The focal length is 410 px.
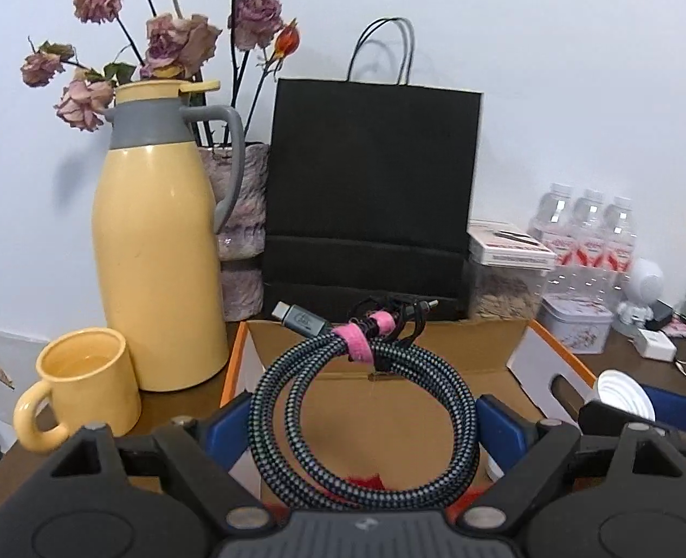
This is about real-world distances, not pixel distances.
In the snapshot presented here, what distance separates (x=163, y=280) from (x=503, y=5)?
595mm

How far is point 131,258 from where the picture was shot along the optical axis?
34.3 centimetres

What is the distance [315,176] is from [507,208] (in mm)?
305

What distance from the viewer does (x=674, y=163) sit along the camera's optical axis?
0.52 meters

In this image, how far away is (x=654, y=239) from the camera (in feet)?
1.87

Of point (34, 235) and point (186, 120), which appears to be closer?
point (186, 120)

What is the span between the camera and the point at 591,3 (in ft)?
1.47

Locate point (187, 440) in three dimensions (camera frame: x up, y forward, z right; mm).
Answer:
(-38, 86, -38)

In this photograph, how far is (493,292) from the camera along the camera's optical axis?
503 millimetres

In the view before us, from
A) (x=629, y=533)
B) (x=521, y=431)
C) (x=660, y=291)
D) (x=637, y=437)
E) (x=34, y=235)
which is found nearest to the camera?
(x=629, y=533)

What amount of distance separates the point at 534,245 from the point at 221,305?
0.38 meters

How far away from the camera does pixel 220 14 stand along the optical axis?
0.50m

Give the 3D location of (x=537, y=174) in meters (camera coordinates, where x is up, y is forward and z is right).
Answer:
(0.167, 0.559, 0.298)

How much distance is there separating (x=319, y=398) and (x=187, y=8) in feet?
1.96

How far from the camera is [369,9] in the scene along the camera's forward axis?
0.49 metres

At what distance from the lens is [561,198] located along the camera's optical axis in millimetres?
536

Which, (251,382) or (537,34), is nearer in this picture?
(251,382)

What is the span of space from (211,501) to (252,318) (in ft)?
1.67

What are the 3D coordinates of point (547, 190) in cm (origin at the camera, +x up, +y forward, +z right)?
(14.5, 56.7, 31.9)

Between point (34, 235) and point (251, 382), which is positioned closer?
point (251, 382)

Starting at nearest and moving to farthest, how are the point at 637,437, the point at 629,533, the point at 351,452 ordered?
the point at 629,533
the point at 637,437
the point at 351,452

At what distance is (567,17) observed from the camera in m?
0.46

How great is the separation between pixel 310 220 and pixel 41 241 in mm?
600
